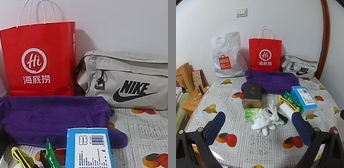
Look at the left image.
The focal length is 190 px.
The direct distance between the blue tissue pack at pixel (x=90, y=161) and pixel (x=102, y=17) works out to 20.7 inches.
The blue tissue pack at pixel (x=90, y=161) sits 12.2 inches from the camera.
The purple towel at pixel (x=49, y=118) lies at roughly 21.7 inches from the camera.
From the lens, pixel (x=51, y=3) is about 25.6 inches away.
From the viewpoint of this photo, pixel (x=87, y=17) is 26.3 inches away.
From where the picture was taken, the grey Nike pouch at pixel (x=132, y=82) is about 22.9 inches away.
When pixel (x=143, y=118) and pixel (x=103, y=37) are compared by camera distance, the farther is pixel (x=103, y=37).
